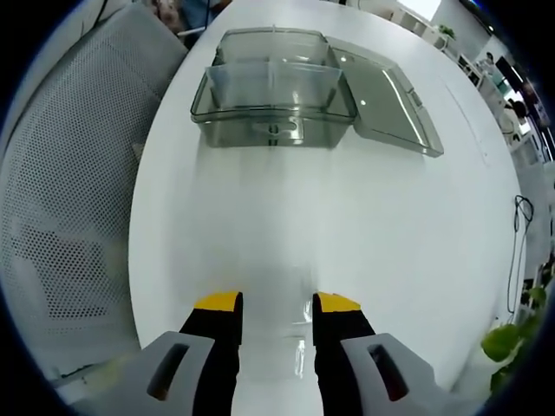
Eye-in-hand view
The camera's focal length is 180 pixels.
Measured from the camera, the farther of the spot at (169, 273) and the box at (273, 96) is the box at (273, 96).
Going straight from the spot at (161, 206) to the spot at (421, 172) covers 26.1 cm.
Checking the spot at (229, 309) against the spot at (173, 319), the farther from the camera turns out to be the spot at (173, 319).
In this image, the depth of the spot at (256, 92) is roughly 14.1 cm.
The depth of the spot at (133, 252) is 12.4 cm.
Straight-line distance, the box at (273, 96) to the spot at (256, 92): 1.7 cm.
The spot at (421, 172) lies at roughly 15.3 cm from the camera.
